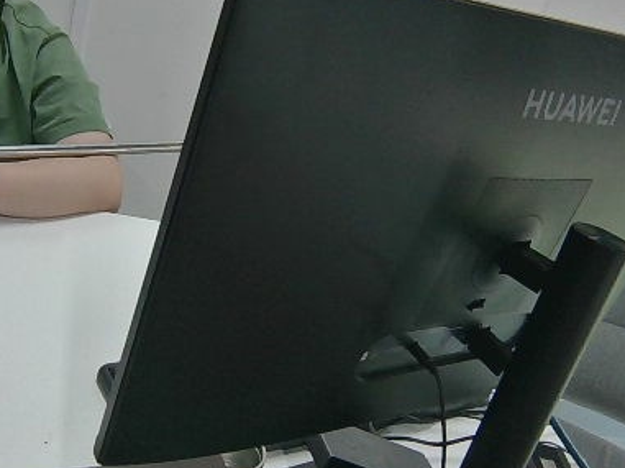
Prompt: Checking: how far is the surface at (373, 138) from the surface at (56, 209)? [mm]
Response: 680

Prompt: Estimate the camera's range to the surface at (373, 138). [mm]
Response: 414

Prompt: Who's closer to the camera, the surface at (56, 209) or the surface at (281, 355)?
Response: surface at (281, 355)

Prompt: If I'm looking through this camera, how far away is the surface at (273, 238)? [mm]
Response: 417

Prompt: What is the distance between the camera and the surface at (196, 293)? [mm]
Response: 412

Prompt: Which is farther from the spot the photo was taken from, the surface at (509, 81) or the surface at (94, 105)?
Response: surface at (94, 105)

Prompt: How far do you reckon the surface at (196, 293) is from the surface at (281, 355)? [mm]
Response: 93

